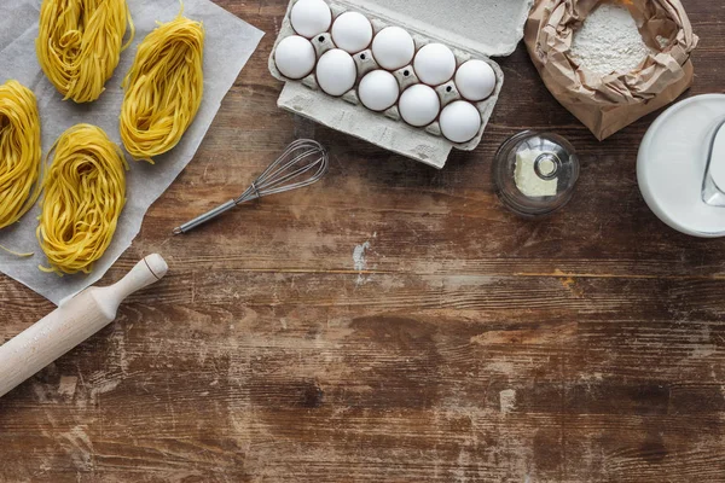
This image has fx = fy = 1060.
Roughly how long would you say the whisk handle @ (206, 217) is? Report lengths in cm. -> Approximately 7.5 cm.
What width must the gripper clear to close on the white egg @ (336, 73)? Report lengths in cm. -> I'd estimate 4.1 cm.
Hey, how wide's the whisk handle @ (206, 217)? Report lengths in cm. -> Something like 0.8 cm.
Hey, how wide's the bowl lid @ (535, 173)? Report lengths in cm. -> Maybe 9.2 cm.
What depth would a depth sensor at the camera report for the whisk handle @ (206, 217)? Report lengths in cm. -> The camera is 114.8 cm from the whisk handle @ (206, 217).
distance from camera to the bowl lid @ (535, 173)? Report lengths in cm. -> The depth is 112.2 cm.
